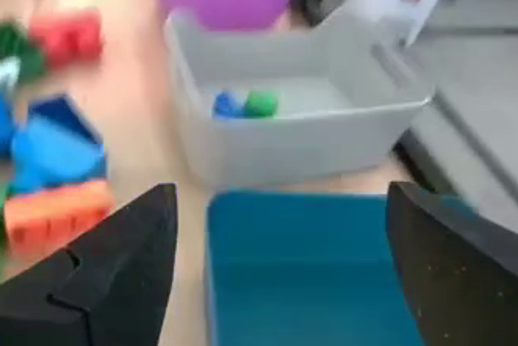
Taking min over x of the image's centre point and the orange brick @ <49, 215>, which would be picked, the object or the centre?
the object

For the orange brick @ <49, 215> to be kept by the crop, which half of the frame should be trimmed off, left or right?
right

